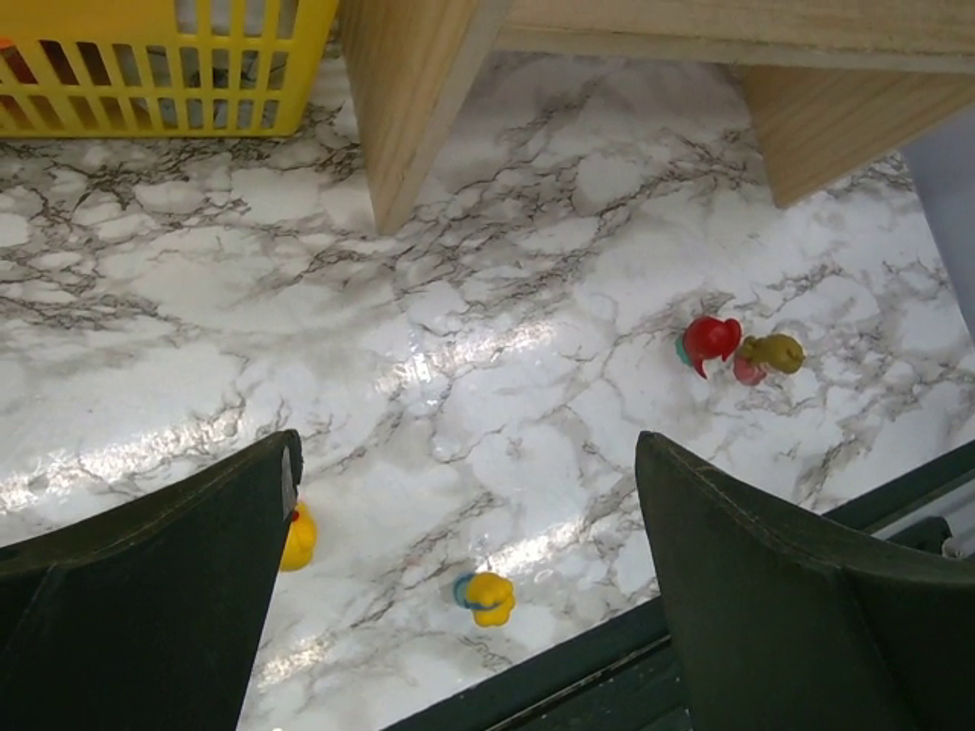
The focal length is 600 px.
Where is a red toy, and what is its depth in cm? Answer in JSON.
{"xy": [709, 338], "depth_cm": 45.9}
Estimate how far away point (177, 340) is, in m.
0.373
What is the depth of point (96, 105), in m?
0.331
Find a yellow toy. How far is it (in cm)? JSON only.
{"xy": [302, 533], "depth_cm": 32.8}
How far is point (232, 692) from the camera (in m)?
0.112
